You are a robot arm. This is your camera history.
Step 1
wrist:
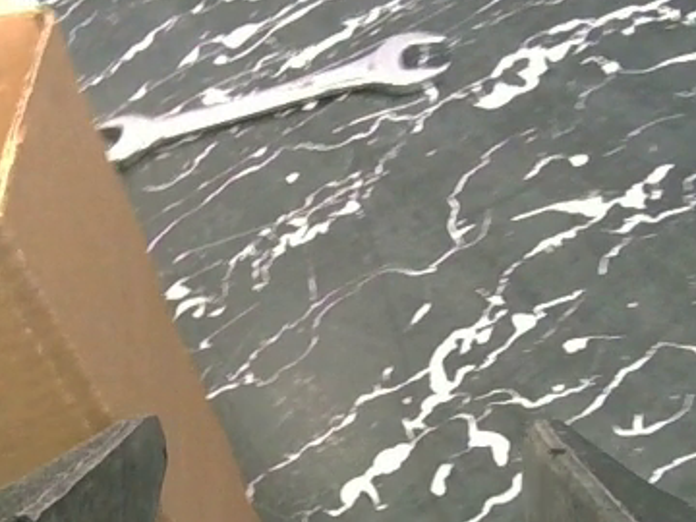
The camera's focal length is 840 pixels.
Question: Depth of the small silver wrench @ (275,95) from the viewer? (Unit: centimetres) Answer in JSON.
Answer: {"estimate_cm": 42.2}

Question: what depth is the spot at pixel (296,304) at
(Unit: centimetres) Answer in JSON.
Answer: {"estimate_cm": 33.9}

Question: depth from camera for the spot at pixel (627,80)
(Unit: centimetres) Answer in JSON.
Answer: {"estimate_cm": 37.0}

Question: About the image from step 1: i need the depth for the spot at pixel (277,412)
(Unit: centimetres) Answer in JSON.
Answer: {"estimate_cm": 30.8}

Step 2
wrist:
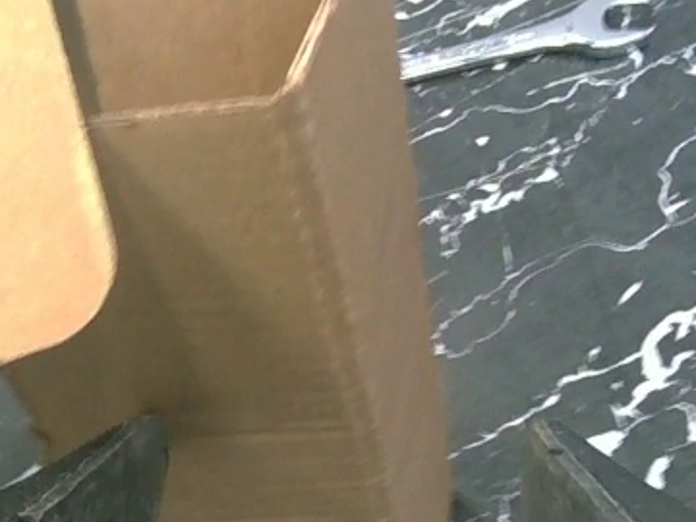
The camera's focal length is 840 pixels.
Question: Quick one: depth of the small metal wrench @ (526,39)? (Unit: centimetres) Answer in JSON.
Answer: {"estimate_cm": 38.7}

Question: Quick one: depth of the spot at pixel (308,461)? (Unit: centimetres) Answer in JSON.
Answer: {"estimate_cm": 15.5}

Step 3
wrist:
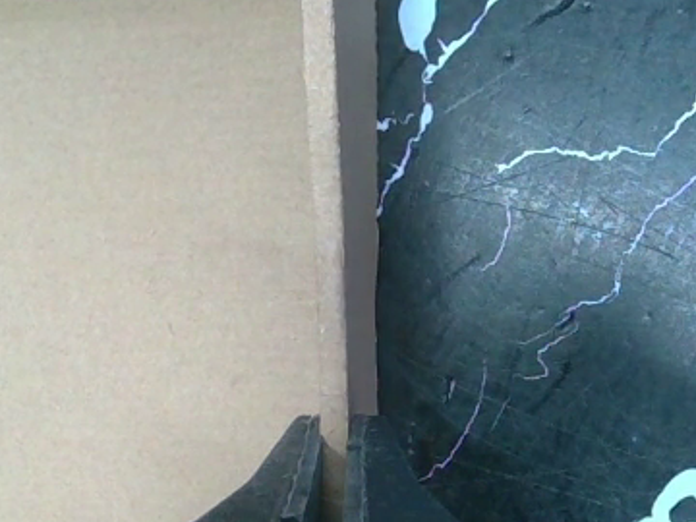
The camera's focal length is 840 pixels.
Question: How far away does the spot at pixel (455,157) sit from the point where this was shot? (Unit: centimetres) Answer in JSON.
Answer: {"estimate_cm": 18.6}

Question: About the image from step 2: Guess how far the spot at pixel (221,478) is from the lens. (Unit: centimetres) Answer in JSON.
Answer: {"estimate_cm": 15.8}

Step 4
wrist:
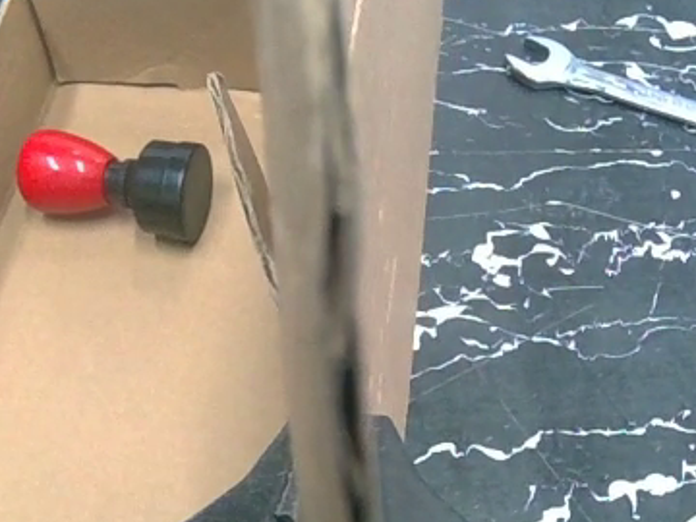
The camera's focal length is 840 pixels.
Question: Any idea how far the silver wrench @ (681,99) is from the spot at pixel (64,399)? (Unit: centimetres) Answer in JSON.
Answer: {"estimate_cm": 33.4}

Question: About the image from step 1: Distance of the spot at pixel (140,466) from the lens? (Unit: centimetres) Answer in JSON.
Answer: {"estimate_cm": 13.5}

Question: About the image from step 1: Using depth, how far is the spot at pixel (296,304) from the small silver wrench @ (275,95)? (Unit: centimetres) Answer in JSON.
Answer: {"estimate_cm": 13.0}

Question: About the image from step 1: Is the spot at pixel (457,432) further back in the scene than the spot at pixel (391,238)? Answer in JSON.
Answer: {"estimate": false}

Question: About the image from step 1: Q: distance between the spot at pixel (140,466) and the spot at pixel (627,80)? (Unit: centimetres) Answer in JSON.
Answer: {"estimate_cm": 30.4}

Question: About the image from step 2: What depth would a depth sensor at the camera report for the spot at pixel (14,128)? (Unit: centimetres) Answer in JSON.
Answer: {"estimate_cm": 10.6}

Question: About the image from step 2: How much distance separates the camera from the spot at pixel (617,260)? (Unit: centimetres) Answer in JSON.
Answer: {"estimate_cm": 30.2}

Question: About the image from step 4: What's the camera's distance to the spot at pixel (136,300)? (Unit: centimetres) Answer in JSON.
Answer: {"estimate_cm": 35.7}

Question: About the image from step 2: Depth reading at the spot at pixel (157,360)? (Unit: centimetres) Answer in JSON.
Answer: {"estimate_cm": 14.0}

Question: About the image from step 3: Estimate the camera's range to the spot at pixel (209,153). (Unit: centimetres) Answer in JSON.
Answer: {"estimate_cm": 19.7}

